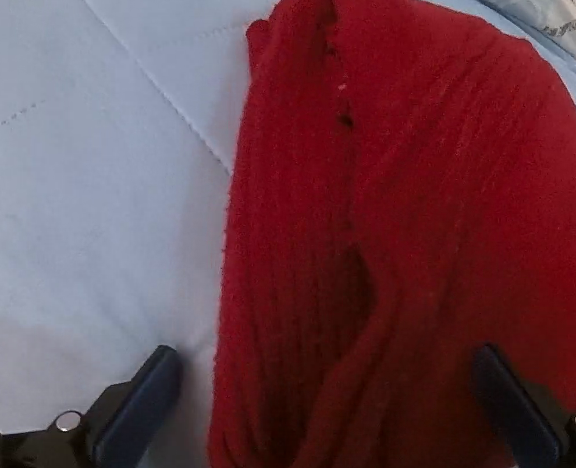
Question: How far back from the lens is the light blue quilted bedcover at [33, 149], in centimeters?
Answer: 11.6 centimeters

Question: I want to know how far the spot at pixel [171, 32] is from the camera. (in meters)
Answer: 0.166 meters

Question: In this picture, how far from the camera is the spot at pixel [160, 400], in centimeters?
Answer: 9.2 centimeters

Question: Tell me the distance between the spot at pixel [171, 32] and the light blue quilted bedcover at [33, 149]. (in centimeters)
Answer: 9.8 centimeters

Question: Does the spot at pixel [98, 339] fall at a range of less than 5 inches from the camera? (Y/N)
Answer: Y

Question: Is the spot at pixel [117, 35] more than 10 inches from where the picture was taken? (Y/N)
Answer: N

